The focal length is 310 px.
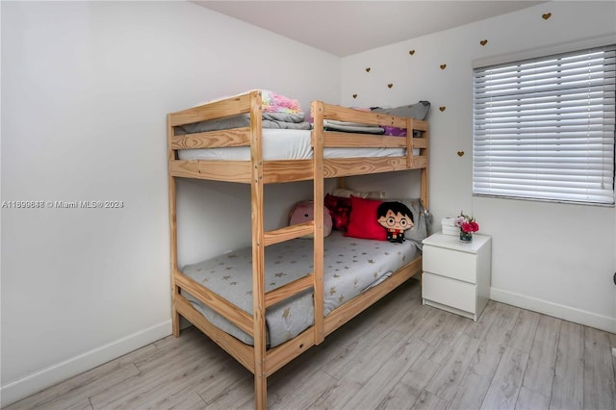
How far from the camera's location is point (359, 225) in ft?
9.25

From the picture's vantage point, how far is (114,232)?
1.91m

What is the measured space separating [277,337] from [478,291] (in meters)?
1.66

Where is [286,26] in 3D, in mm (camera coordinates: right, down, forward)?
(-182, -1500, 2631)

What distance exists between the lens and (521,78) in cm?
243

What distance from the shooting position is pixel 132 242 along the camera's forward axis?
200 cm

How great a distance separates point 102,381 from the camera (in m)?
1.75

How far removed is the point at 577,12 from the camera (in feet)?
7.07

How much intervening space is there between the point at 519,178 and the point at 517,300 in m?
0.99

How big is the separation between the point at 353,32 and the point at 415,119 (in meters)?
0.95

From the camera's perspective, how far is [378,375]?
175 cm

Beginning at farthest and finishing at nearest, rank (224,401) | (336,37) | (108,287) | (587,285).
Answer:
(336,37)
(587,285)
(108,287)
(224,401)

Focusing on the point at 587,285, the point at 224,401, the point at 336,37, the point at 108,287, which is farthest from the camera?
the point at 336,37

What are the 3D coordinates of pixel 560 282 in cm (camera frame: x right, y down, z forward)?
(190, 58, 236)

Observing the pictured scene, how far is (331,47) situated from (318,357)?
2.83 m

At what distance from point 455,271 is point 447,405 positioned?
106 centimetres

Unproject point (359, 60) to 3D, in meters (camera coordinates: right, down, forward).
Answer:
(0.55, -1.56, 3.36)

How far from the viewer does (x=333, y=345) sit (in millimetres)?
2045

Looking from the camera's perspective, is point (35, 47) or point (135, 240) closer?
point (35, 47)

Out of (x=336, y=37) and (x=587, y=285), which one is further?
(x=336, y=37)

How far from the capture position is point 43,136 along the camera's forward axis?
5.36 feet

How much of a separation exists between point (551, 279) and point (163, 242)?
9.45 ft

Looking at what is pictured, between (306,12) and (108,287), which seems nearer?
(108,287)
